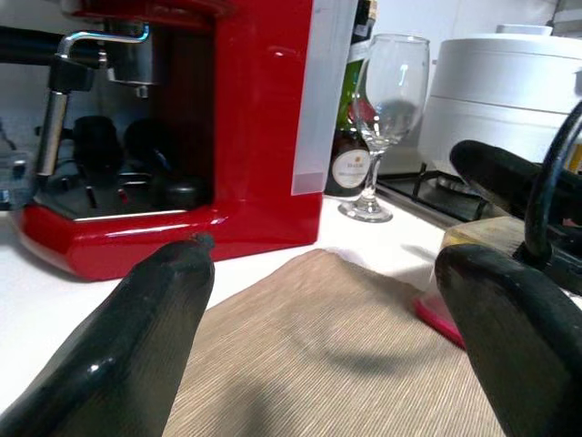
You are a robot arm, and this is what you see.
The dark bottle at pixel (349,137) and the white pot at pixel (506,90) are 0.191 m apart.
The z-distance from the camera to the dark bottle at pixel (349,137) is 0.457 m.
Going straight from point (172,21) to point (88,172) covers 0.182 m.
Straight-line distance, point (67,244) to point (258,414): 0.183 m.
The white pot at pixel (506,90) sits 0.437 m from the camera.
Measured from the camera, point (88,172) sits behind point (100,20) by 0.089 m.
